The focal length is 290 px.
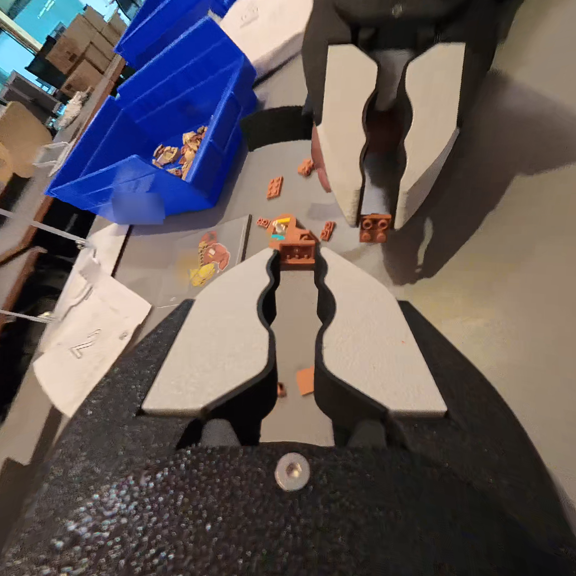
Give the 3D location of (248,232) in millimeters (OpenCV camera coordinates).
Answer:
(-41, -59, 300)

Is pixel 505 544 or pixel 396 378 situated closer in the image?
pixel 505 544

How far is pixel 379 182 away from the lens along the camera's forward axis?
22.9 centimetres

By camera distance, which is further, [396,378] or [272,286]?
[272,286]

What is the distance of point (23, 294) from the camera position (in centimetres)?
143.6

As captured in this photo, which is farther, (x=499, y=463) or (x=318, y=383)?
(x=318, y=383)

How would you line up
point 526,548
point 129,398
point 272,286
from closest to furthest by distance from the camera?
1. point 526,548
2. point 129,398
3. point 272,286

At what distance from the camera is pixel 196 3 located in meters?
0.471

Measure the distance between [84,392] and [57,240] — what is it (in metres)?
1.716

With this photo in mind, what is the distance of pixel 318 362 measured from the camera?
0.244ft

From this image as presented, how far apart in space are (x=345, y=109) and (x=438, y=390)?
13.9 cm

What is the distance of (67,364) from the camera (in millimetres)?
368

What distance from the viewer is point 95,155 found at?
0.480 metres

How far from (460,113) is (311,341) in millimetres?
160

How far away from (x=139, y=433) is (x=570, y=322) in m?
0.181

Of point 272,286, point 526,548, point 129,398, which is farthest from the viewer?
point 272,286

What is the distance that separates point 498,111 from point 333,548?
262 mm

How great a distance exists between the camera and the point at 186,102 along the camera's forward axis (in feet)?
1.468

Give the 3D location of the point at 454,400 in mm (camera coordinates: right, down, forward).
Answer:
(37, 25, 64)

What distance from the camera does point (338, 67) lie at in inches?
5.64

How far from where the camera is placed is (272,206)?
294mm

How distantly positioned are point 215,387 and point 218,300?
3.3 centimetres

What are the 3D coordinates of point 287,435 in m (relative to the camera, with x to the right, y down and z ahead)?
(0.000, 0.097, 0.196)
